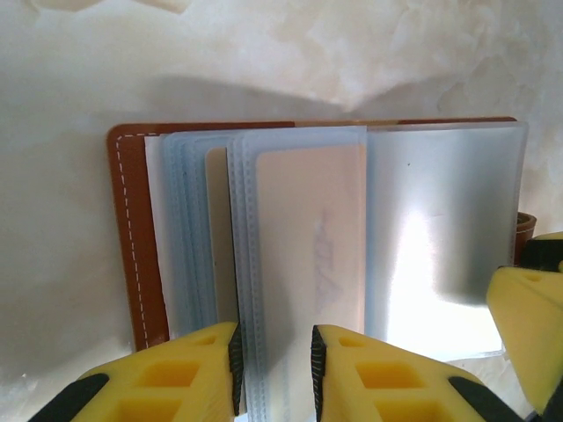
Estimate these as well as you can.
**Question:** What distance is point [301, 79] from the camera at, in centimetres? No need to be exact. Return JSON.
**Answer:** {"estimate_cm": 12}

**Question:** Checking: how far is point [163, 30] from point [313, 322], in centimetres? No need to be exact. Return JSON.
**Answer:** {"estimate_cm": 9}

**Question:** Please report the distance between the lens and point [270, 328]. Report lengths in centimetres. No need to be exact. Return JSON.
**Answer:** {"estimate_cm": 9}

**Question:** Identify whichever of point [343, 40] and the pale cream credit card @ [308, 229] lies farther from the camera. Return JSON.
**Answer:** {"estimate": "point [343, 40]"}

**Question:** What depth does the camera see point [163, 30] at, in centimetres? No need to be exact. Return JSON.
**Answer:** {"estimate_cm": 9}

**Question:** In this picture, how far from the camera is point [313, 322], in centimetres? No need to be exact. Return JSON.
**Answer:** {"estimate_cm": 10}

